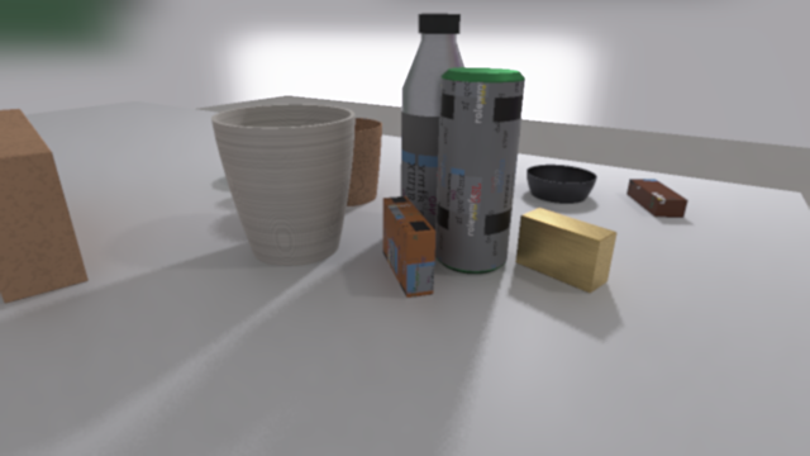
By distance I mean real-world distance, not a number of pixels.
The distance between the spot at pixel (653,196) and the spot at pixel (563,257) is 7 inches.
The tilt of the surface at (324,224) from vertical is 11°.
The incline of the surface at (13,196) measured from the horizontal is 90°.
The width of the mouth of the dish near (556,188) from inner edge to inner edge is 3 inches.
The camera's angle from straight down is 67°.
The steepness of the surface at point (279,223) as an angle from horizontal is 80°.
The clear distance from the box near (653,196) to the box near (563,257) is 6 inches.
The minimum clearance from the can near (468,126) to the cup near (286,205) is 2 inches.
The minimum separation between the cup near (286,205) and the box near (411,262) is 1 inch.
